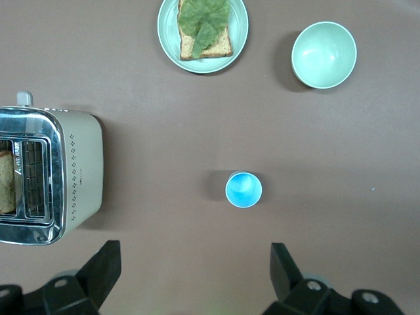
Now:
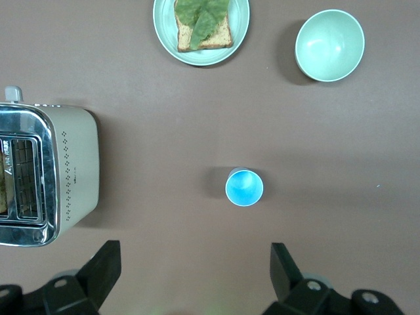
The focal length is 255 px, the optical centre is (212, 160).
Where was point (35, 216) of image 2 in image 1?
[42, 215]
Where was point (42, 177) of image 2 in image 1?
[50, 177]
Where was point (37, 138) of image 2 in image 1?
[46, 139]
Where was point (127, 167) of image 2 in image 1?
[130, 170]
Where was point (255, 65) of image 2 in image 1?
[254, 73]
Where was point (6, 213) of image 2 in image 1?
[14, 212]
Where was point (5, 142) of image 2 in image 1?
[16, 143]
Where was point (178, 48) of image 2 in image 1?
[181, 56]
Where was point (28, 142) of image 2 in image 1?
[38, 144]
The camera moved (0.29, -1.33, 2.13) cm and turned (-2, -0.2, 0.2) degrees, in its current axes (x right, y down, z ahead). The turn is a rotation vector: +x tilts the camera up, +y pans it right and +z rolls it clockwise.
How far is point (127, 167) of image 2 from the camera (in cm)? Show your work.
Match in image 1: (130, 170)
Lens distortion: small
With the camera's turn undone = (130, 170) rotated by (2, 0.2, -0.2) degrees = (131, 161)
Shift in y = 161 - 167 = -6 px, too small to triangulate
Estimated depth: about 60.3 cm
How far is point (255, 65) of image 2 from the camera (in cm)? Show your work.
Match in image 1: (254, 73)
Lens distortion: small
With the camera's turn undone = (254, 73) rotated by (2, 0.2, -0.2) degrees = (255, 63)
Shift in y = 63 - 65 = -2 px, too small to triangulate
Estimated depth: about 55.9 cm
